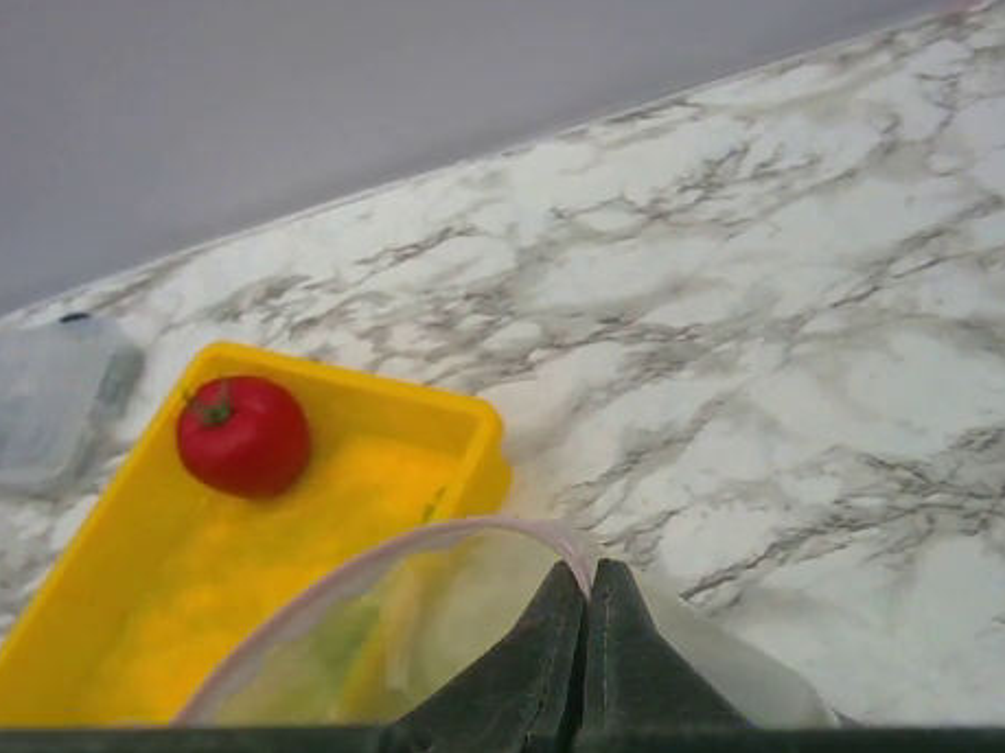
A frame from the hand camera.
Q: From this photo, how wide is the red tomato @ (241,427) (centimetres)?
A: About 8.0 cm
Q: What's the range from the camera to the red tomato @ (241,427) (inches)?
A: About 20.8 in
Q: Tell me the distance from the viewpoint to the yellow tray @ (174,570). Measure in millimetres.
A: About 571 mm
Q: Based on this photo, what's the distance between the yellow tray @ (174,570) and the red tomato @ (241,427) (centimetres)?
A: About 12.1 cm
